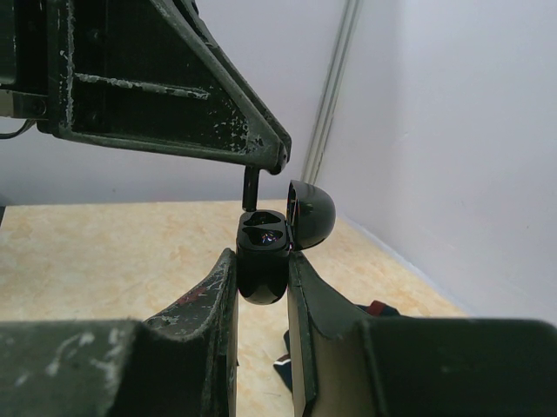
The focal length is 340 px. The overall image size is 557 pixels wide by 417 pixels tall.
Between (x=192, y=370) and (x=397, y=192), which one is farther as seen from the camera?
(x=397, y=192)

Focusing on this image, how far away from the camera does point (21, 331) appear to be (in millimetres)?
33

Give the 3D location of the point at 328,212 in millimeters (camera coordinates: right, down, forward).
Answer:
(19, 0, 132)

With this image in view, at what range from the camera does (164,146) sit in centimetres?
13.2

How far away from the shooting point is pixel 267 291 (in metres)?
0.128

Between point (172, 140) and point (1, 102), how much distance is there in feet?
0.187

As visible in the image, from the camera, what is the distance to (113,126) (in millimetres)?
134

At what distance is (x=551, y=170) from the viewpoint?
51.3cm

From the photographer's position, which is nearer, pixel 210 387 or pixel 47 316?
pixel 210 387

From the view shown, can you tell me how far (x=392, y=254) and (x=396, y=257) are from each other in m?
0.012

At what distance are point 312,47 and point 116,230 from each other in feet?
2.041

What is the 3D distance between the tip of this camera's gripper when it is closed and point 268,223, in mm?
17

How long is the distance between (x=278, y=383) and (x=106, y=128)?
0.360 metres

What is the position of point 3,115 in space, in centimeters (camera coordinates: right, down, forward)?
(-9.5, -3.3, 11.6)

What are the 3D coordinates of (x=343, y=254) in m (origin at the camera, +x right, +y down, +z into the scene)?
(0.136, 0.092, 0.716)

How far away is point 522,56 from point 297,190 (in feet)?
1.976

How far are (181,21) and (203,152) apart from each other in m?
0.048

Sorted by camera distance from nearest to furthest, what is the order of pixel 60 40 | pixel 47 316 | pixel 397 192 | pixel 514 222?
pixel 60 40 < pixel 47 316 < pixel 514 222 < pixel 397 192

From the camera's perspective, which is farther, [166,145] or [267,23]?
[267,23]

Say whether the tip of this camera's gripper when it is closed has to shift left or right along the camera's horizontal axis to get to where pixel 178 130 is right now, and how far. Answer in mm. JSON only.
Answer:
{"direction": "left", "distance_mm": 35}

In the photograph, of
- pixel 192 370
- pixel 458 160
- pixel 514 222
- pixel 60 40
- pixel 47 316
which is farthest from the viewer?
pixel 458 160

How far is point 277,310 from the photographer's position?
0.515 m

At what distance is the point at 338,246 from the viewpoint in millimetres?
749

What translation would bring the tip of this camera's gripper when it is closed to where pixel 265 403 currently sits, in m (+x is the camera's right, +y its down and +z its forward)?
(-0.010, 0.191, 0.223)

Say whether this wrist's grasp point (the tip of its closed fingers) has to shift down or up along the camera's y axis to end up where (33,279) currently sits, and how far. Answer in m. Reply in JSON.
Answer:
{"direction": "down", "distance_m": 0.074}

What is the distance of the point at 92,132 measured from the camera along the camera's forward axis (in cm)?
13.1

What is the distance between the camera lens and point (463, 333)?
33 mm
